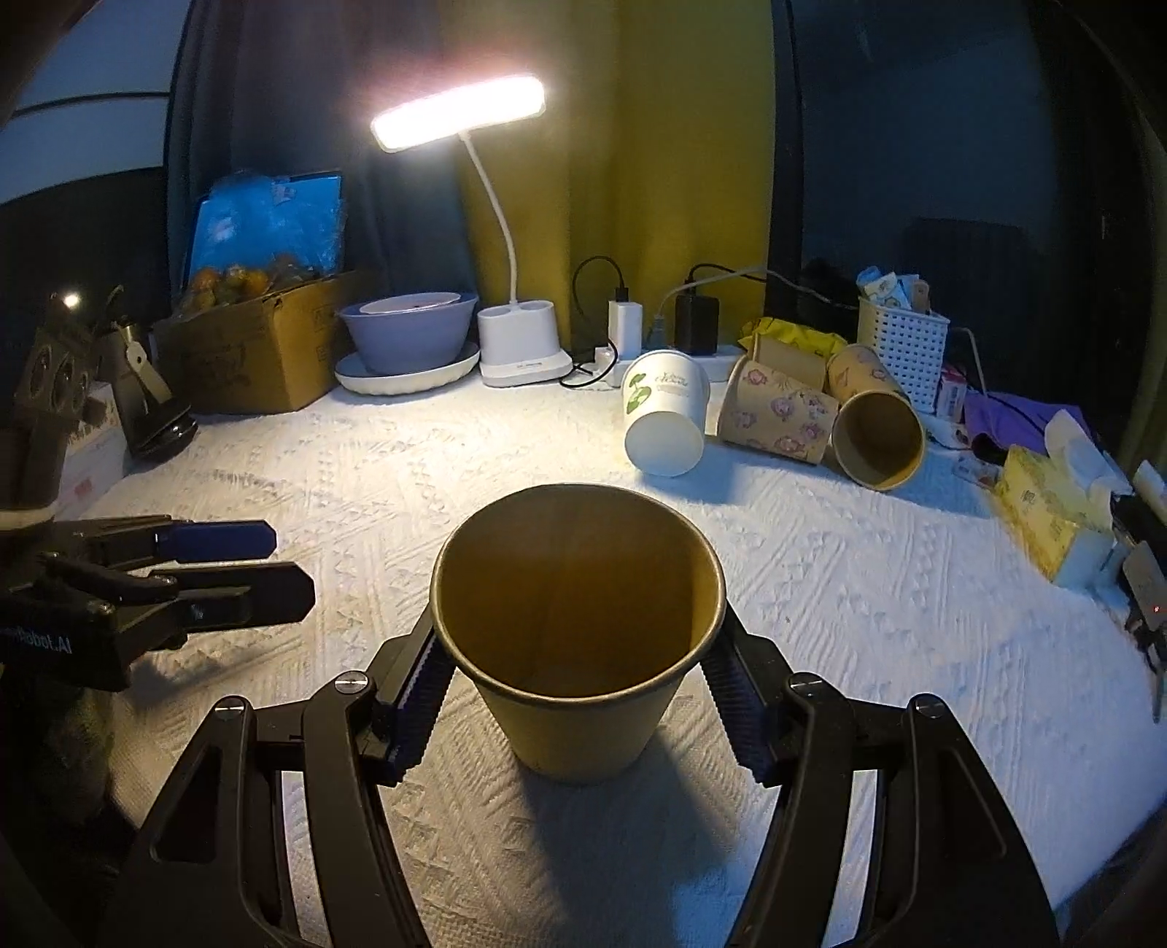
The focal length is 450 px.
1. If the white cup near (x=666, y=386) and the brown paper cup near (x=577, y=600) were slid sideways until both sat on one line of sight from the camera, which would be hidden behind the other, the brown paper cup near (x=577, y=600) or the white cup near (x=666, y=386)?
the white cup
2. To centre the cardboard box near (x=257, y=356) by extending the frame, which side should I extend, left or right?
left
3. Applying a synthetic depth-of-field filter focused right near the lens, which would lose less detail, the white cup near (x=666, y=386) or the brown paper cup near (x=577, y=600)?
the brown paper cup
